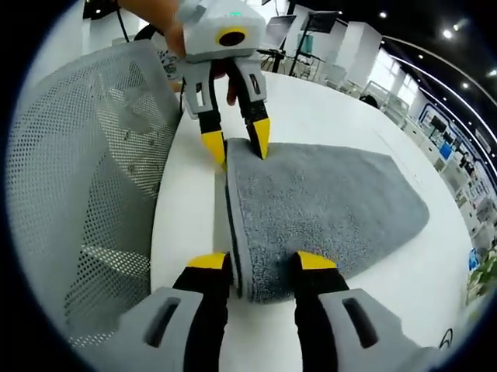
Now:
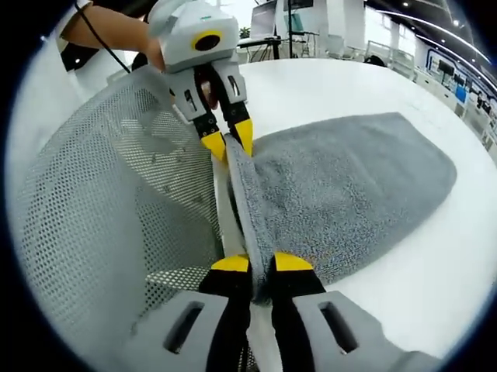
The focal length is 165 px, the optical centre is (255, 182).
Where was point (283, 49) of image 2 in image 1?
[285, 65]
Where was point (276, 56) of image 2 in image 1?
[275, 70]
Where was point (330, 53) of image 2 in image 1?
[328, 82]
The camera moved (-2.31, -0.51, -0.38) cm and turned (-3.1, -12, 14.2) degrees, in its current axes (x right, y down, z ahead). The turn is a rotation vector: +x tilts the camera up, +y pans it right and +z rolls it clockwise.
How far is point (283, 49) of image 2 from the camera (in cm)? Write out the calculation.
Match in image 1: (285, 65)
Lens distortion: too large to triangulate
Depth: about 162.8 cm
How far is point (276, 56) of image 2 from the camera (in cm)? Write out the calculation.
Match in image 1: (275, 70)
Lens distortion: too large to triangulate
Depth: about 79.8 cm
